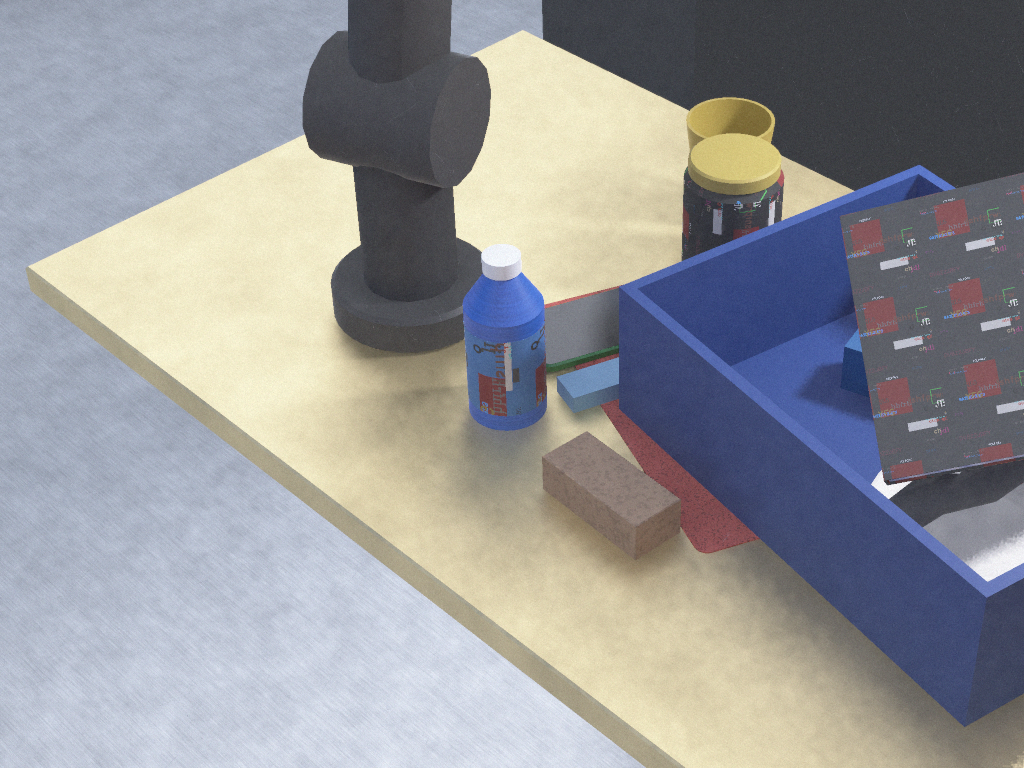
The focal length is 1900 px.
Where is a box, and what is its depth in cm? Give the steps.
Location: (611, 495)
Endpoints: (554, 449), (669, 538)
Span in pixels = √((669 - 554)² + (538 - 449)²) = 145 px
True span ≈ 11.1 cm
Distance from the camera = focal length · true span / span in pixels = 1900 · 11.1 / 145 = 145.4 cm
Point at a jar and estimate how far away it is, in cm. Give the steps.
Location: (729, 191)
Endpoints: (683, 197), (782, 197)
Span in pixels = 782 - 683 = 99 px
True span ≈ 8.2 cm
Distance from the camera = focal length · true span / span in pixels = 1900 · 8.2 / 99 = 157.4 cm
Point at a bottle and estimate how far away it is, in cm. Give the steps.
Location: (505, 344)
Endpoints: (465, 338), (544, 336)
Span in pixels = √((544 - 465)² + (338 - 336)²) = 79 px
True span ≈ 6.1 cm
Distance from the camera = focal length · true span / span in pixels = 1900 · 6.1 / 79 = 146.7 cm
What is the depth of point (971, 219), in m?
1.356
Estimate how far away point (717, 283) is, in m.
1.491
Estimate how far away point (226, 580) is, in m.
2.732
